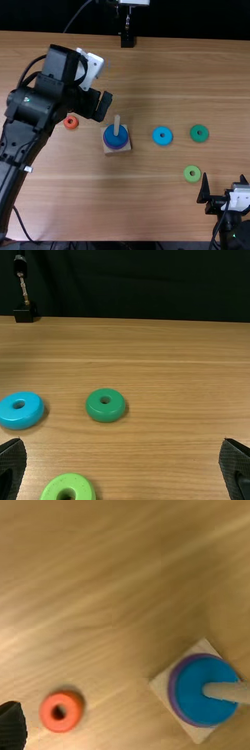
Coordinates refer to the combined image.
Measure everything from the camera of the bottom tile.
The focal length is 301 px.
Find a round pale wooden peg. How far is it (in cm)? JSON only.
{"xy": [249, 693], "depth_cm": 18.7}
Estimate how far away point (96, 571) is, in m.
0.367
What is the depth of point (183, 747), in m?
0.337
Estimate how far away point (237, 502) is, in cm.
41.3
